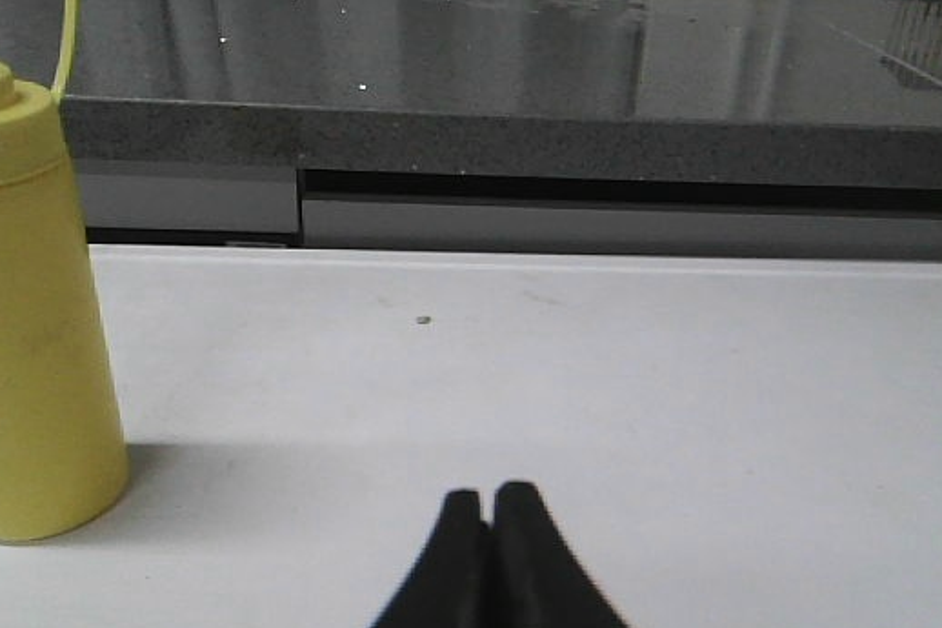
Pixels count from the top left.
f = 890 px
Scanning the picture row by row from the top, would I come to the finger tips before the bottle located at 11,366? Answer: no
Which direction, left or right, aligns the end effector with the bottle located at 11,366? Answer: left
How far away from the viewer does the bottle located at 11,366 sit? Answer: about 0.310 metres
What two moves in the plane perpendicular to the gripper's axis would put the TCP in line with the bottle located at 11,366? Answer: left 0.168 metres, down 0.056 metres
